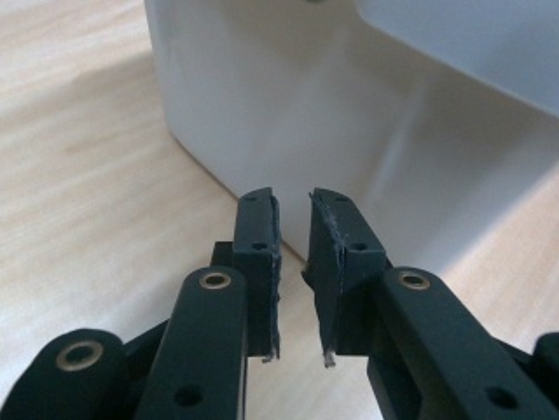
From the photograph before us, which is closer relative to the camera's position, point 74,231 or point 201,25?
point 201,25

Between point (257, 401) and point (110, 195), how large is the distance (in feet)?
0.391

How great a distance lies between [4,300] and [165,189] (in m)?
0.085

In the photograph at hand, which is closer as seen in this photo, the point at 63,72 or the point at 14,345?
the point at 14,345

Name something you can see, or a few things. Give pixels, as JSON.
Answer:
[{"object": "white box wall", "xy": [306, 97]}]

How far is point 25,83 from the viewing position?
0.746ft

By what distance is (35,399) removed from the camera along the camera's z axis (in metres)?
0.047

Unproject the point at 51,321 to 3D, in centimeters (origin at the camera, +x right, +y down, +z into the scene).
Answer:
(-9.2, 4.5, 14.6)

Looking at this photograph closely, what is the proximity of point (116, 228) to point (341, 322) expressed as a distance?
0.131 m

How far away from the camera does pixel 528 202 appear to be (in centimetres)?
22.4

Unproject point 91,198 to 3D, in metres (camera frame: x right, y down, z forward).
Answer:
(-0.094, -0.006, 0.183)

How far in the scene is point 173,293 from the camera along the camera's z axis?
160mm

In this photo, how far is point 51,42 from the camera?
256 mm

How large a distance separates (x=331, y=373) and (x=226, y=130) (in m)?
0.109

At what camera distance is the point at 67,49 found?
0.253m

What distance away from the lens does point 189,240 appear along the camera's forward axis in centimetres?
17.7

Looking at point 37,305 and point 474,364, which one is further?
point 37,305

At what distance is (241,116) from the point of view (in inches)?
5.67
